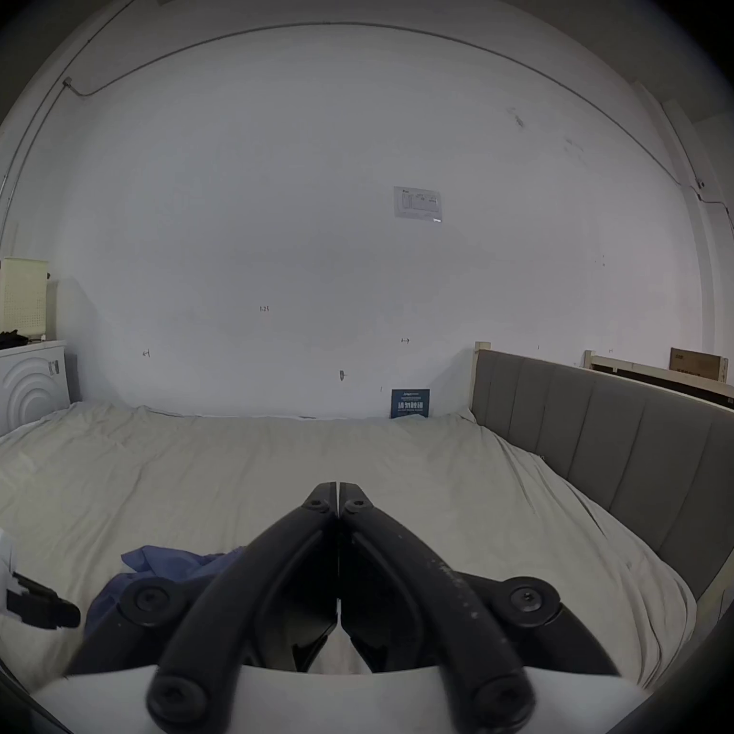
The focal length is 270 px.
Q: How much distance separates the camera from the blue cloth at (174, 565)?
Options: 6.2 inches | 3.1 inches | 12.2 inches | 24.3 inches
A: 12.2 inches
